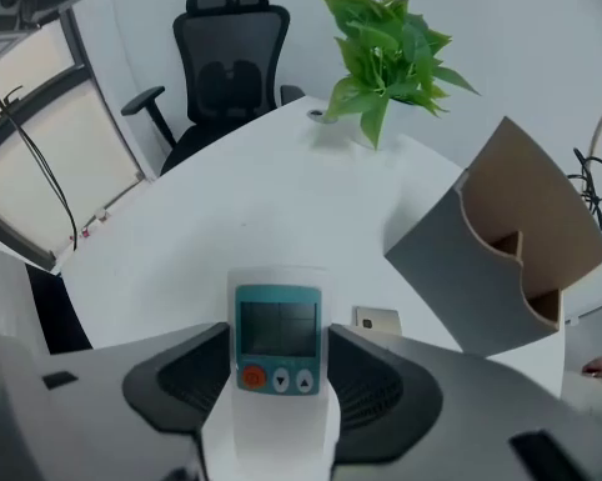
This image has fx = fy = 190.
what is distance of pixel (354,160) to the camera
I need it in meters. Maybe 0.293 m.
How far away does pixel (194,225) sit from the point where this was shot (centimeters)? Depth: 19.2 cm.
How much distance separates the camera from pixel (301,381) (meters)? About 0.099 m.
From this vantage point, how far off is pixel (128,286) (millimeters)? Around 145 mm.
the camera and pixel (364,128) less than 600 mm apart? Yes.
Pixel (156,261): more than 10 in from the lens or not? No.
